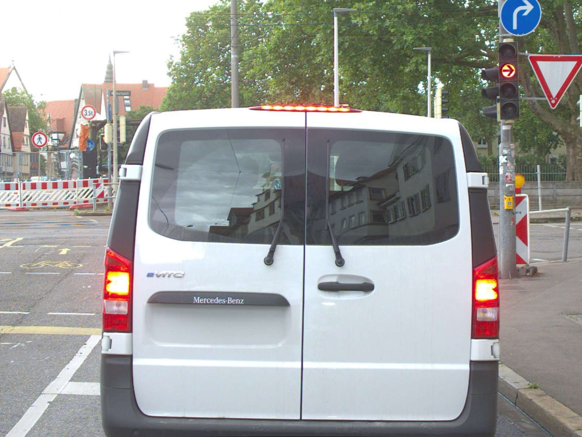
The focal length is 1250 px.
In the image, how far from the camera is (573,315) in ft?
44.4

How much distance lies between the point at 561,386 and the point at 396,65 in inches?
1652

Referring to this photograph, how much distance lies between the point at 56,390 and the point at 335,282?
4158 mm

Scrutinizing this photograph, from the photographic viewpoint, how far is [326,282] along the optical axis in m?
5.44

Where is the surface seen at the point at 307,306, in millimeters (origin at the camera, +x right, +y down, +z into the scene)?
(72, 381, 5471)

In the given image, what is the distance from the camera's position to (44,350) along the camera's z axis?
10866 millimetres

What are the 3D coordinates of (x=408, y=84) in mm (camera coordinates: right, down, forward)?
(4665, -5284, 49422)

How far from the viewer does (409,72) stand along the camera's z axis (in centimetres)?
4998

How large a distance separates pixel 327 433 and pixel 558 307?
9.42 meters

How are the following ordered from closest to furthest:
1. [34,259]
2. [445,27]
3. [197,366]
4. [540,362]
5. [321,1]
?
[197,366] < [540,362] < [34,259] < [445,27] < [321,1]

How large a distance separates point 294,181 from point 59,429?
3019mm

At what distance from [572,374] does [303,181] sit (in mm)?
4641

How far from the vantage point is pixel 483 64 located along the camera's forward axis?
162 ft

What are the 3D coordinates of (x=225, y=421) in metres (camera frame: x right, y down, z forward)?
(-0.29, 0.88, 5.46)

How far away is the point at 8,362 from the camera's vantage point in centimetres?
1027

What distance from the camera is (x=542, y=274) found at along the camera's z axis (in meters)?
18.0

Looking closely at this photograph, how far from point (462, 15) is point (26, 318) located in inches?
1277

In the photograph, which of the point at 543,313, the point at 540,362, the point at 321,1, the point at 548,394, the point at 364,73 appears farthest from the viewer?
the point at 364,73

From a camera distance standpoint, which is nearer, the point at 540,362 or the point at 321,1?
the point at 540,362

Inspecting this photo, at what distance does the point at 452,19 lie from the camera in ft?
137

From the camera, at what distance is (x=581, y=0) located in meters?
43.0

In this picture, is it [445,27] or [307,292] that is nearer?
[307,292]
